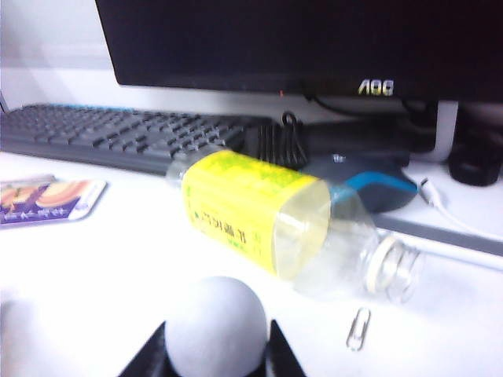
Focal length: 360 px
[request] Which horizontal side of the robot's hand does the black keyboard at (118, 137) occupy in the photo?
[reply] left
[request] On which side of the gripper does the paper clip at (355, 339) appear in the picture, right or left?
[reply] right
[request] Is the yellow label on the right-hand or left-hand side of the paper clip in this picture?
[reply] left
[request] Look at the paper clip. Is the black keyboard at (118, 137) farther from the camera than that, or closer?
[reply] farther
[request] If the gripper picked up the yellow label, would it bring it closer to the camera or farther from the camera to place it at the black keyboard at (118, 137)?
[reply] farther
